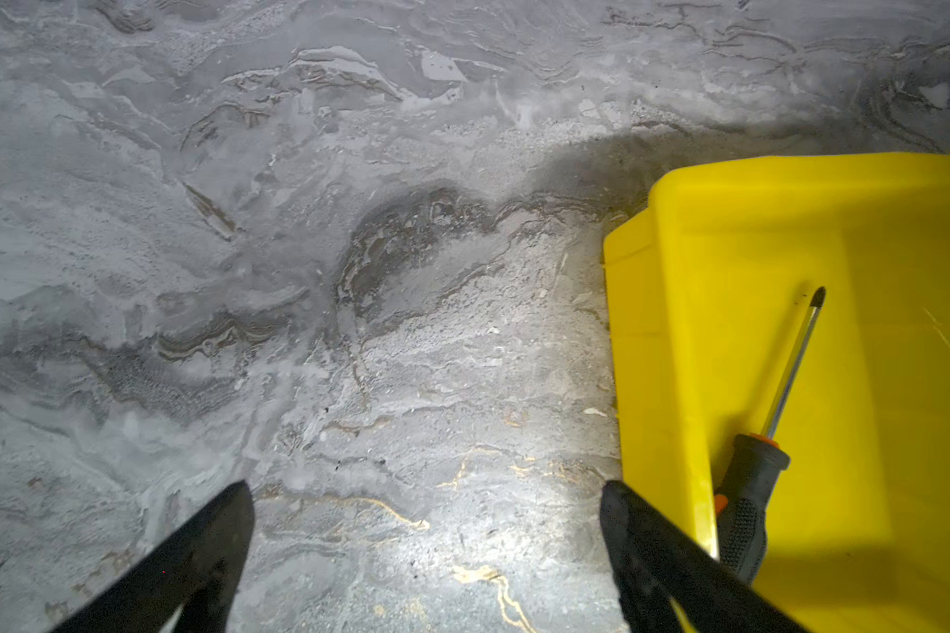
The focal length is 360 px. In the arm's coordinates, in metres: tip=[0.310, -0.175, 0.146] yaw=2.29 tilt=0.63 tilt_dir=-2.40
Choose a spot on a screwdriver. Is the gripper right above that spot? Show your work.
Screwdriver: pixel (759, 461)
Going straight down, the gripper lands at: (430, 427)
Gap right in the picture ≈ 0.188 m
Gap up in the picture ≈ -0.014 m
Picture right, in the arm's axes = (cos(yaw), sin(yaw)) = (cos(2.29), sin(2.29)) = (-0.659, 0.752)
Picture up, in the arm's axes = (-sin(yaw), cos(yaw)) = (-0.752, -0.659)
Move = gap right × picture right + gap up × picture up = 0.188 × (-0.659, 0.752) + (-0.014) × (-0.752, -0.659) = (-0.113, 0.151) m
New position = tip + move = (0.310, -0.175) + (-0.113, 0.151) = (0.197, -0.024) m
Distance to move = √((-0.113)² + 0.151²) = 0.189 m
Lined up (within 0.02 m)? 0.189 ≥ 0.02, so no
